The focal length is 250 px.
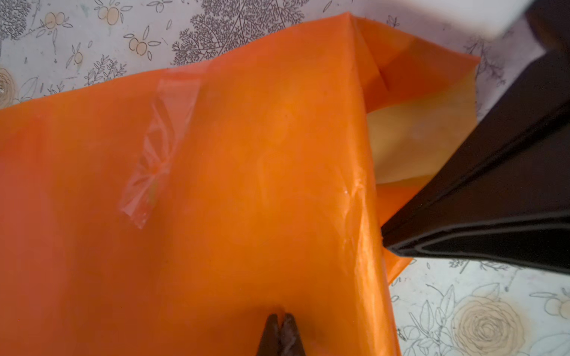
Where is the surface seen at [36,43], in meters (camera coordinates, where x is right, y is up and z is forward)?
(-0.204, 0.104, 0.207)

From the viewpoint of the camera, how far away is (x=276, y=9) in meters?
0.17

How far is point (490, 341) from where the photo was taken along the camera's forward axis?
146 millimetres

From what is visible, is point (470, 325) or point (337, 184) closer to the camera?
point (337, 184)

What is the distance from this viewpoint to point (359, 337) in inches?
3.34

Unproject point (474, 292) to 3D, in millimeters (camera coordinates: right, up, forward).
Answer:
(111, -63, 147)

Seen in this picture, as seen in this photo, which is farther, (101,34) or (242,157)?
(101,34)

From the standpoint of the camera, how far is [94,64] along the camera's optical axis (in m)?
0.20

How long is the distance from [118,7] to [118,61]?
0.126ft

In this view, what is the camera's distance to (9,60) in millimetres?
212

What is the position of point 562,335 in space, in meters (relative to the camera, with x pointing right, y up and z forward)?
(0.155, -0.082, 0.139)

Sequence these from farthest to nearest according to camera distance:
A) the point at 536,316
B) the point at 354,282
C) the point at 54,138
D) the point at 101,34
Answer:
the point at 101,34 → the point at 54,138 → the point at 536,316 → the point at 354,282

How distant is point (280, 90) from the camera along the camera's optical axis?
0.10 metres

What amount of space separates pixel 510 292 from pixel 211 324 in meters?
0.17

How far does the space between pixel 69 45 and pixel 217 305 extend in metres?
0.23

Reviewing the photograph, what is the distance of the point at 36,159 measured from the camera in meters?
0.16

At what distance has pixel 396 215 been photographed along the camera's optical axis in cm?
10.1

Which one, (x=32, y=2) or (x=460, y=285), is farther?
(x=32, y=2)

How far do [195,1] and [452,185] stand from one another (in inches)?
7.65

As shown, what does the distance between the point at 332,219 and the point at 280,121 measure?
41 millimetres

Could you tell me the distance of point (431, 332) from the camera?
15.2 cm

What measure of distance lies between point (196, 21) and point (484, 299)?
25.0 centimetres

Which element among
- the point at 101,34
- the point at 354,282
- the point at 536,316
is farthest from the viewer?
the point at 101,34
